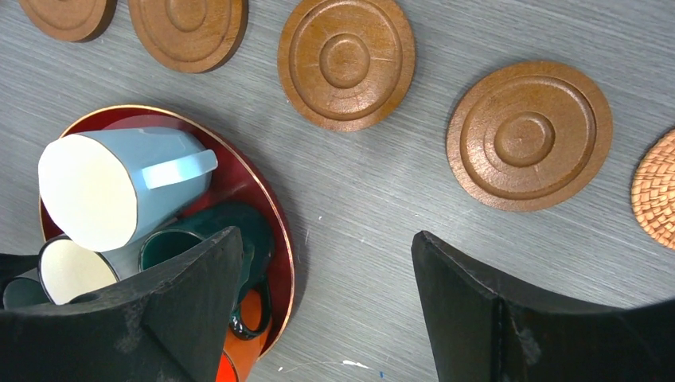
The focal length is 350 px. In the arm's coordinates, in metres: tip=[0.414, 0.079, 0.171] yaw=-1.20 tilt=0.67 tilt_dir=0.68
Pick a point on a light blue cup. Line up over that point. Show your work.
Light blue cup: pixel (120, 177)
Going straight down, the gripper lands at: (370, 173)
Error right in the image ≈ -0.148 m
Error up in the image ≈ 0.011 m
Image right, in the arm's axes = (cos(yaw), sin(yaw)) = (cos(-1.20), sin(-1.20)) = (0.362, -0.932)
Image up, in the arm's axes = (-sin(yaw), cos(yaw)) = (0.932, 0.362)
Move = error right × image right + error up × image up = -0.148 × (0.362, -0.932) + 0.011 × (0.932, 0.362) = (-0.043, 0.142) m
New position = tip + move = (0.414, 0.079) + (-0.043, 0.142) = (0.371, 0.221) m
Distance to move = √((-0.043)² + 0.142²) = 0.148 m
Lined up to begin with (within 0.02 m)? 0.148 ≥ 0.02, so no
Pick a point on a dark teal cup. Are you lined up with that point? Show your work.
Dark teal cup: pixel (235, 214)
Going straight down, the gripper lands at: (370, 173)
Error right in the image ≈ -0.112 m
Error up in the image ≈ -0.035 m
Image right, in the arm's axes = (cos(yaw), sin(yaw)) = (cos(-1.20), sin(-1.20)) = (0.362, -0.932)
Image up, in the arm's axes = (-sin(yaw), cos(yaw)) = (0.932, 0.362)
Move = error right × image right + error up × image up = -0.112 × (0.362, -0.932) + (-0.035) × (0.932, 0.362) = (-0.073, 0.092) m
New position = tip + move = (0.414, 0.079) + (-0.073, 0.092) = (0.341, 0.171) m
Distance to move = √((-0.073)² + 0.092²) = 0.117 m
Lined up (within 0.02 m)? 0.117 ≥ 0.02, so no
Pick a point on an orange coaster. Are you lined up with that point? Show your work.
Orange coaster: pixel (530, 127)
Going straight down, the gripper lands at: (370, 173)
Error right in the image ≈ 0.117 m
Error up in the image ≈ 0.041 m
Image right, in the arm's axes = (cos(yaw), sin(yaw)) = (cos(-1.20), sin(-1.20)) = (0.362, -0.932)
Image up, in the arm's axes = (-sin(yaw), cos(yaw)) = (0.932, 0.362)
Move = error right × image right + error up × image up = 0.117 × (0.362, -0.932) + 0.041 × (0.932, 0.362) = (0.081, -0.094) m
New position = tip + move = (0.414, 0.079) + (0.081, -0.094) = (0.495, -0.015) m
Distance to move = √(0.081² + (-0.094)²) = 0.124 m
Lined up (within 0.02 m)? 0.124 ≥ 0.02, so no
